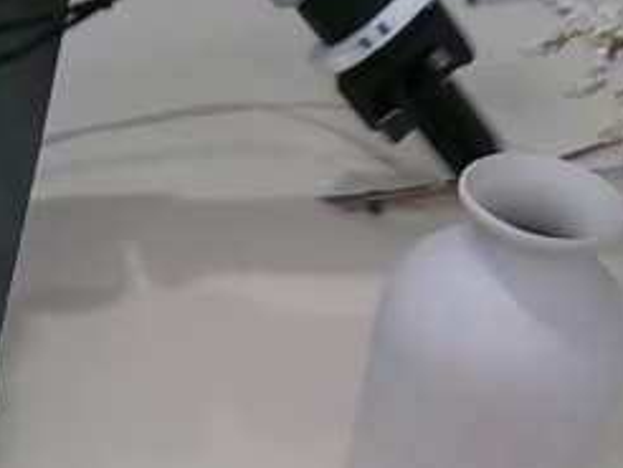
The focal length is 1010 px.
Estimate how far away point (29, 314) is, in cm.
41.9
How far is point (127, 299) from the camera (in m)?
0.433
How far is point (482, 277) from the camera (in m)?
0.270
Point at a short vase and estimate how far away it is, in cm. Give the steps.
Pixel: (490, 390)
Endpoints: (367, 353), (619, 409)
Span in pixels = √((619 − 367)² + (409 − 353)²) = 258 px
Physical span ≈ 7.4 cm
Distance = focal length × physical span / span in pixels = 1010 × 7.4 / 258 = 29.0 cm
